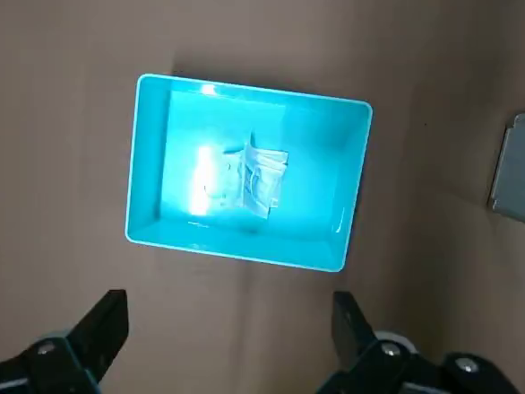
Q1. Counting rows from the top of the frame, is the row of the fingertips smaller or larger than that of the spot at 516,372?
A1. The row number is smaller for the fingertips.

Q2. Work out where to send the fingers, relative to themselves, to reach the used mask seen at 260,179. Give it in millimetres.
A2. Move 17 mm right, 4 mm up and 430 mm forward.

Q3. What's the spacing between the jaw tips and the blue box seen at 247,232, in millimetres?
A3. Around 445 mm, I'd say.

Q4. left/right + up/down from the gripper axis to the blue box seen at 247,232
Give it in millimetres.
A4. The in-plane displacement from the gripper axis to the blue box seen at 247,232 amounts to 4 mm left and 88 mm down.

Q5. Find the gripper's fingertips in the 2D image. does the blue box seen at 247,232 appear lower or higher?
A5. The blue box seen at 247,232 is higher in the 2D image.

